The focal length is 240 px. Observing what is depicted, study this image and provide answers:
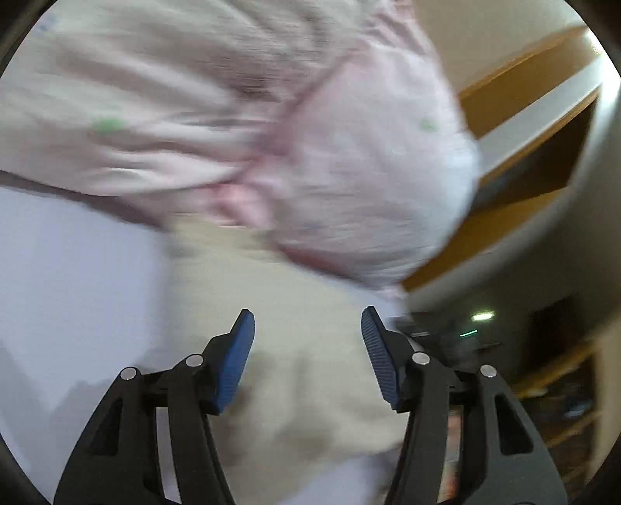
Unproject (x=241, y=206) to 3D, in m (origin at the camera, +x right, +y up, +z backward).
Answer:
(-0.071, 0.051, -0.239)

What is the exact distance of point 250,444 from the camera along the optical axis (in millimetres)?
144

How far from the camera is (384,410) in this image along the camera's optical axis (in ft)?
0.931

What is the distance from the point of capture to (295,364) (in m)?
0.231

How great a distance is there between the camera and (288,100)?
0.181 meters

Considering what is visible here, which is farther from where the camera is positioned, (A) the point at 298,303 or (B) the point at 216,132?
(A) the point at 298,303

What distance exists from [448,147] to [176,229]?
356mm

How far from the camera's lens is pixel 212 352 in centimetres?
8.3

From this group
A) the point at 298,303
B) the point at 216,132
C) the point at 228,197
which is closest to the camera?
the point at 216,132

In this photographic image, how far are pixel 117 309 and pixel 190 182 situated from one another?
0.373 ft

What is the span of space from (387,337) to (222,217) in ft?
0.639

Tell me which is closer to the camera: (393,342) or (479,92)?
(393,342)

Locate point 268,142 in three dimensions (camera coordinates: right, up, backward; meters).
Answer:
(-0.039, 0.108, -0.209)

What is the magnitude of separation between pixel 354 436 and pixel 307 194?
288mm

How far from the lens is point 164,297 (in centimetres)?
16.2

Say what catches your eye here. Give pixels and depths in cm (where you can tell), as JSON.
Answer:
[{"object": "sweater", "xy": [307, 311], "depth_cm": 28.8}, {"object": "wooden headboard", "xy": [516, 101]}]

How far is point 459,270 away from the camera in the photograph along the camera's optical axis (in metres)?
1.572

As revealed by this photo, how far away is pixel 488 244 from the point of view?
1349mm
